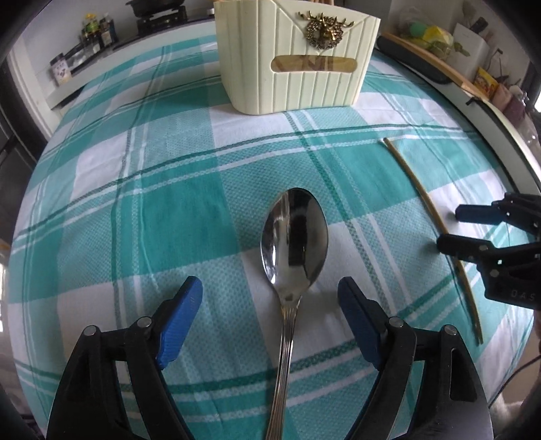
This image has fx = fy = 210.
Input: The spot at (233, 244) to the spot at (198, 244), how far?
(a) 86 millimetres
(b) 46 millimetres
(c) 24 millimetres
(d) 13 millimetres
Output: (c) 24 millimetres
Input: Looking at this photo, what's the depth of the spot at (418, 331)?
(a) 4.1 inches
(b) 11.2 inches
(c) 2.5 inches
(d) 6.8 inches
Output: (c) 2.5 inches
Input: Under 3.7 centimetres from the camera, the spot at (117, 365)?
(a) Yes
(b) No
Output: (b) No
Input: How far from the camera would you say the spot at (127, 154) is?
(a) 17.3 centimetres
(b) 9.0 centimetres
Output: (a) 17.3 centimetres
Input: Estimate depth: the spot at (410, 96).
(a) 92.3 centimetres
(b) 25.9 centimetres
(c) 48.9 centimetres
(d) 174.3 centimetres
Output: (b) 25.9 centimetres
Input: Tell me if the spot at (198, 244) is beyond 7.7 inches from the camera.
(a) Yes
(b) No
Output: (b) No
